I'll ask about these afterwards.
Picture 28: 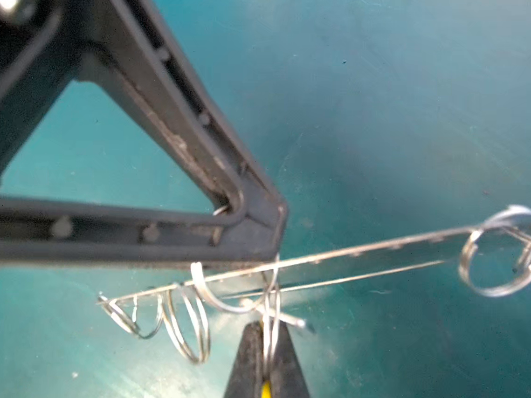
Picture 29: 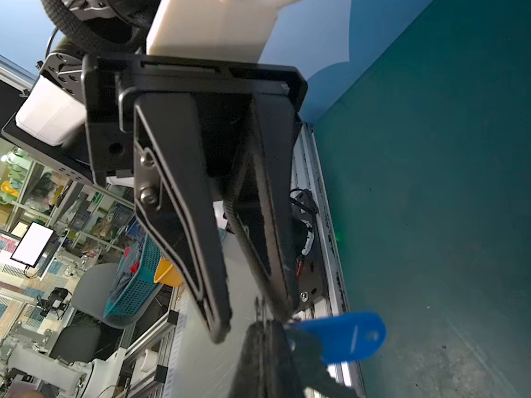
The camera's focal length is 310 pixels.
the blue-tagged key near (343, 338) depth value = 10.2 cm.
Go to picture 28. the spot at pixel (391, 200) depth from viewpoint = 20.8 cm.
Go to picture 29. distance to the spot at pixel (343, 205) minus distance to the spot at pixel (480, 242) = 18.4 cm.
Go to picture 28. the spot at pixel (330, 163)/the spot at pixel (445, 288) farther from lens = The spot at pixel (330, 163).
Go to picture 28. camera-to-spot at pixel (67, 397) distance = 20.7 cm.
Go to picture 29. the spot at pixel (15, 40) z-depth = 60.8 cm.
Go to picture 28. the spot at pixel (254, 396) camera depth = 7.2 cm.
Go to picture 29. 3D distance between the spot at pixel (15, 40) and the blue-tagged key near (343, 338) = 81.9 cm.
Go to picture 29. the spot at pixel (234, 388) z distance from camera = 7.5 cm.
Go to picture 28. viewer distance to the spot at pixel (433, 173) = 20.9 cm.
